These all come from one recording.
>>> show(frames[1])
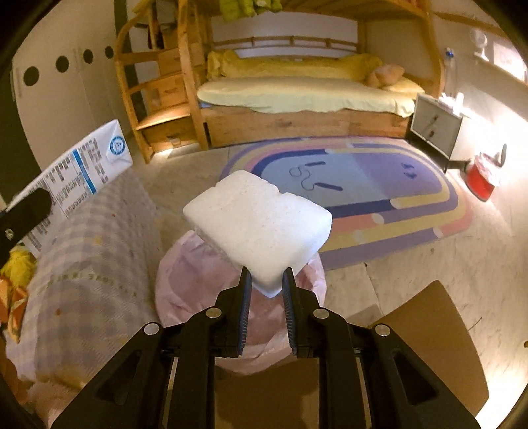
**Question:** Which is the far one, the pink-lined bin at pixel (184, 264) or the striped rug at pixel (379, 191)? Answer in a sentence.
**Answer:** That would be the striped rug.

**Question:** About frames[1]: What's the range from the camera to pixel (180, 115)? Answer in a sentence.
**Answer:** It's about 104.8 centimeters away.

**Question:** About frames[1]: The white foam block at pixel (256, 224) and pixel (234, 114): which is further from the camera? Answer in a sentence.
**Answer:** The farther one is pixel (234, 114).

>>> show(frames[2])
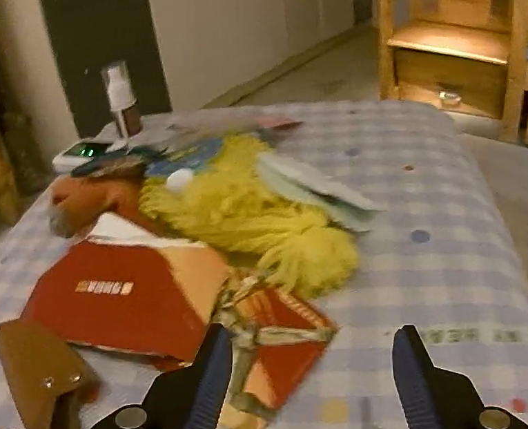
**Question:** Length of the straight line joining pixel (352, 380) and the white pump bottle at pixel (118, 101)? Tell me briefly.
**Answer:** Just about 41.5 centimeters.

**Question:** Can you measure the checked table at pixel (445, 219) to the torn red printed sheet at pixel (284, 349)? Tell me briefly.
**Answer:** Straight line: 16.3 centimeters.

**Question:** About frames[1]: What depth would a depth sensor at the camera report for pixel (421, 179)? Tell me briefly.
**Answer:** Around 88.7 centimeters.

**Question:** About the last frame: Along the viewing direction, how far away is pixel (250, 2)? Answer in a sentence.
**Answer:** It's roughly 160.3 centimeters from the lens.

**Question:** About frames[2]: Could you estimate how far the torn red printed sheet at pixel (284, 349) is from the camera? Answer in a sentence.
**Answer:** That's 21.4 centimeters.

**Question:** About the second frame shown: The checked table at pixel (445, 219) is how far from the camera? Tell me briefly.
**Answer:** Roughly 29.7 centimeters.

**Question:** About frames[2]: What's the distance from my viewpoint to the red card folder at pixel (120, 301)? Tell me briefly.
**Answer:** Roughly 24.1 centimeters.

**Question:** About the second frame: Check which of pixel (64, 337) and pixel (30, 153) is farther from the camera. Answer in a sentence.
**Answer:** Pixel (30, 153) is deeper.

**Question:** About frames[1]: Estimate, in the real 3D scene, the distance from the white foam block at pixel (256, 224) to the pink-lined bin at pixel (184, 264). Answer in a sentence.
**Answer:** It comes to 27.6 centimeters.

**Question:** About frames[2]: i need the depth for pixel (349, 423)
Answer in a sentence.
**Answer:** I'd estimate 18.3 centimeters.

